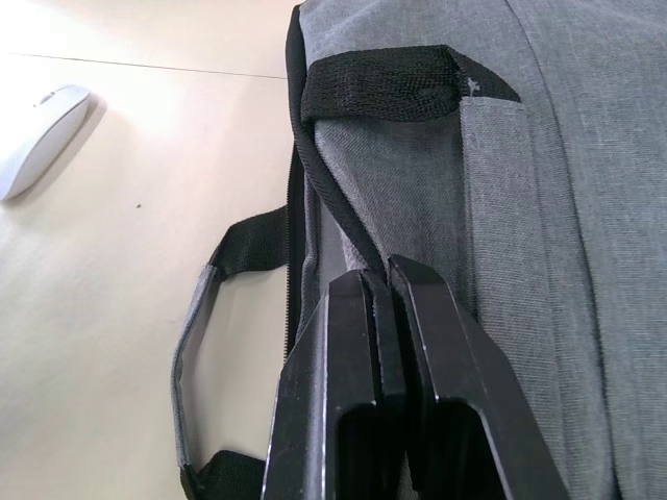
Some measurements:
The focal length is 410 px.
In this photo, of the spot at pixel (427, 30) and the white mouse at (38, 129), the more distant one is the white mouse at (38, 129).
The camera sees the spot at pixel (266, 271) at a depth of 21.5cm.
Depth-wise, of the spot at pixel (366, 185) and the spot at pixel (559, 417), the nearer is the spot at pixel (559, 417).
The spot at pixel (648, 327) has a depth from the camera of 9.6cm.
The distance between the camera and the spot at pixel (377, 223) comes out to 10.5cm.
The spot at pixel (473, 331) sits 6.5cm from the camera.
